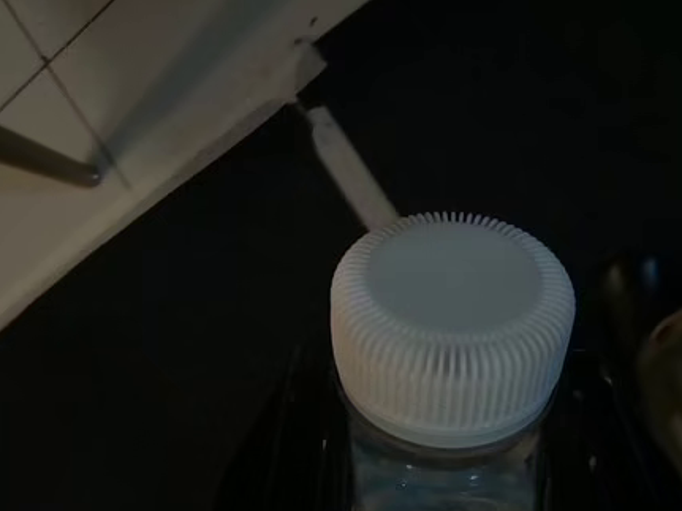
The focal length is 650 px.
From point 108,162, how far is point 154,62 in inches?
4.29

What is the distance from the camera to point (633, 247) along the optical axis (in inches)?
21.43

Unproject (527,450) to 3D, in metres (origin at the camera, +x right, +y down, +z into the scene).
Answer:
(0.022, 0.023, 0.075)

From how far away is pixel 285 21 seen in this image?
0.598 metres

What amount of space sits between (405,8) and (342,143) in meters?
0.130

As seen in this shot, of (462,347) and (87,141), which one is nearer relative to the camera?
(462,347)

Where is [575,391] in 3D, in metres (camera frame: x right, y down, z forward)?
(0.029, 0.017, 0.077)

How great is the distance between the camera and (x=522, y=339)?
0.228 ft

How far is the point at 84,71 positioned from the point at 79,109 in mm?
37

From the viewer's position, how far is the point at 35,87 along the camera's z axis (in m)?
0.679

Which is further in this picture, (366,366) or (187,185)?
(187,185)

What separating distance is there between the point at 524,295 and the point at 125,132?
0.641 meters

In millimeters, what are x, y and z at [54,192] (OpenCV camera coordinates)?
(-288, -64, 683)

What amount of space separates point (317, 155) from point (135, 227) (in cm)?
20.4

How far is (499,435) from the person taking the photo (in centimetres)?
7.2

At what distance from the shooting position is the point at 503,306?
0.072 meters

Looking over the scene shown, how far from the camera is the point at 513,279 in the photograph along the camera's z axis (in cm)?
7.6

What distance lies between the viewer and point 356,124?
1.946ft

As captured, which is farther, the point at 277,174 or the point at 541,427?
the point at 277,174

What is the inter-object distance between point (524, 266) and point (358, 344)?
0.076ft

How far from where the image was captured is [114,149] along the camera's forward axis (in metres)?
0.664
